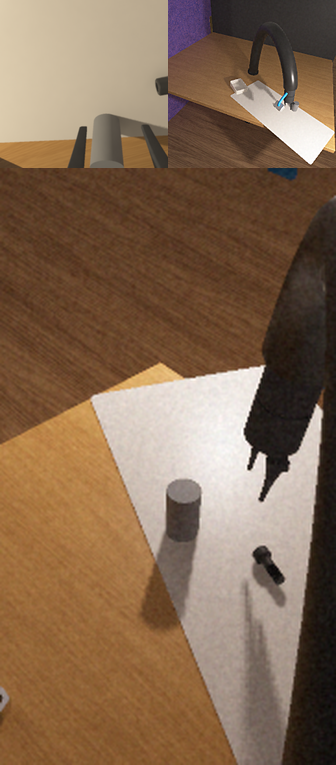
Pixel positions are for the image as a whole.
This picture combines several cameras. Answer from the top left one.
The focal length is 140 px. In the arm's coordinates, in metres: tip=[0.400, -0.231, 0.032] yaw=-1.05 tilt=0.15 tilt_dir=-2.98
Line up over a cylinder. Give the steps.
Cylinder: pixel (107, 142)
Spot straight below the gripper: (111, 79)
Offset right in the image ≈ -0.005 m
Offset up in the image ≈ -0.057 m
Image right, in the arm's axes = (cos(yaw), sin(yaw)) = (cos(-1.05), sin(-1.05)) = (0.498, -0.867)
Image up, in the arm's axes = (-sin(yaw), cos(yaw)) = (0.867, 0.498)
Move = offset right × image right + offset up × image up = -0.005 × (0.498, -0.867) + (-0.057) × (0.867, 0.498) = (-0.052, -0.024) m
New position = tip + move = (0.400, -0.231) + (-0.052, -0.024) = (0.348, -0.255) m
Distance to move = √((-0.052)² + (-0.024)²) = 0.057 m
Lined up before the move (within 0.02 m)? 0.057 ≥ 0.02, so no
